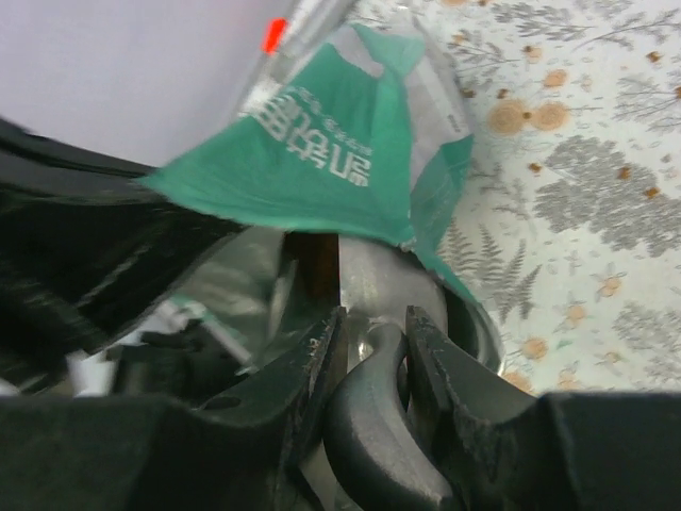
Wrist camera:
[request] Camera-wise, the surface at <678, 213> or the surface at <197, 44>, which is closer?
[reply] surface at <678, 213>
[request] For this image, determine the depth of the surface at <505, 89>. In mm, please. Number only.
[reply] 445
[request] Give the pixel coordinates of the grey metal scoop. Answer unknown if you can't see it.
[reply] <383, 273>
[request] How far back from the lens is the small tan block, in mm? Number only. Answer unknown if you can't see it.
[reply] unknown
